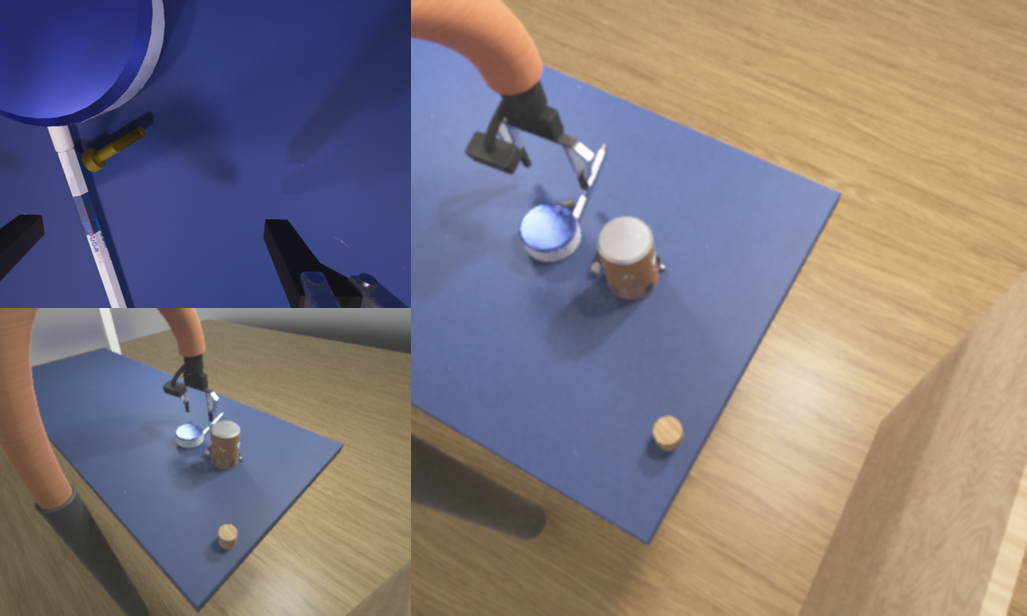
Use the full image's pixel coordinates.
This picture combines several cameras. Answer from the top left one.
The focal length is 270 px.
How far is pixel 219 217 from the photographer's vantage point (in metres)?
0.148

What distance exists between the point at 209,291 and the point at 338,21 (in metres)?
0.157

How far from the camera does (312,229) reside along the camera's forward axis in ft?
0.490

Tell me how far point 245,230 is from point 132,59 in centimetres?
10.7

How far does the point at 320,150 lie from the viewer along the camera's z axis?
13.6cm

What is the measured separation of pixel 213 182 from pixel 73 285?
4.31 inches

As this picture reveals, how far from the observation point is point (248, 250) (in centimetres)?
15.4

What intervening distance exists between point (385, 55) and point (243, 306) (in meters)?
0.154

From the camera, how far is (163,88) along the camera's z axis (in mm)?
128

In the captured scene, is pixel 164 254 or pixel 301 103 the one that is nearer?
pixel 301 103

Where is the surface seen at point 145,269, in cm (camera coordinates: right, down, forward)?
(-3.5, 6.8, 15.9)

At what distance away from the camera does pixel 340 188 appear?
14.2 centimetres

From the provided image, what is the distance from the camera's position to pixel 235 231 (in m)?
0.150

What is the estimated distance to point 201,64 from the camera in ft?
0.409

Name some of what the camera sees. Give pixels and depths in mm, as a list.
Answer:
- bolt (98,157): 130 mm
- can (54,38): 89 mm
- pencil (89,222): 141 mm

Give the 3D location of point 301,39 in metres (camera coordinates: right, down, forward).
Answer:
(0.043, -0.051, 0.121)

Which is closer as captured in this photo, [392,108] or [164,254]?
[392,108]
